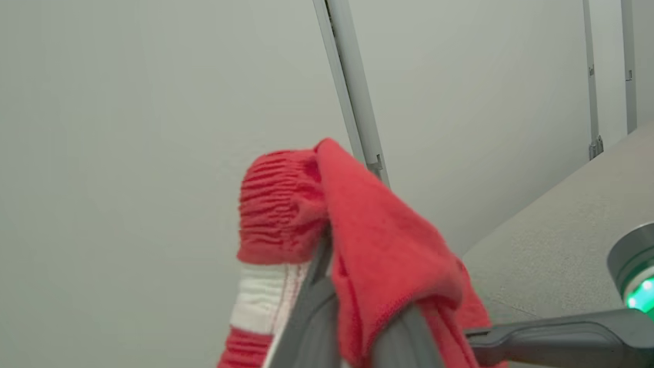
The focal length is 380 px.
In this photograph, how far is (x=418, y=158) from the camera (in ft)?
2.926

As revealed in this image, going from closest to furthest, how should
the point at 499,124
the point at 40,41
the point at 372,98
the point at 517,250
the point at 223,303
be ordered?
the point at 40,41
the point at 517,250
the point at 223,303
the point at 372,98
the point at 499,124

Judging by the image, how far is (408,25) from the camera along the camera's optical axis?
0.835 m

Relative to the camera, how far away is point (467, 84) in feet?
3.149

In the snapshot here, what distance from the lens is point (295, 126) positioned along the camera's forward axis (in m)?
0.706

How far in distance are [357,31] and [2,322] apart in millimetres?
726

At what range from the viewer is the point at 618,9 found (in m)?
1.127

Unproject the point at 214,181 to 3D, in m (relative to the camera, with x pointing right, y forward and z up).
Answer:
(-0.181, 0.632, 0.004)

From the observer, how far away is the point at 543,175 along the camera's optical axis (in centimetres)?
122.3

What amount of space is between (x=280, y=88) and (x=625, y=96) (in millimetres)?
1227

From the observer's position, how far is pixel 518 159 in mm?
1128

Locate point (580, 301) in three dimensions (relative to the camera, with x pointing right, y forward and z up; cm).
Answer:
(31.3, 42.9, -14.5)

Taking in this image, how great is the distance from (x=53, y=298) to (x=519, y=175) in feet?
3.834

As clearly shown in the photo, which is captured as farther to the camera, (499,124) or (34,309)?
(499,124)

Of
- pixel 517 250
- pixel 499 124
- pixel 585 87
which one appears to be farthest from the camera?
pixel 585 87

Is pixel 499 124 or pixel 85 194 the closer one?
pixel 85 194

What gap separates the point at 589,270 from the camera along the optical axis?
1.518 ft

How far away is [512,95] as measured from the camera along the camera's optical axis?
1074 millimetres

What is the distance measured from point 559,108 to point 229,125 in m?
1.140

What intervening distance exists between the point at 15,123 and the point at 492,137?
1.020 meters

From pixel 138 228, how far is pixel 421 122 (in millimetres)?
623

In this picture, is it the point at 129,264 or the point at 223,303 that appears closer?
the point at 129,264

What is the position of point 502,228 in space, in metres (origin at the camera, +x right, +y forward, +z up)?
(0.333, 0.682, -0.083)
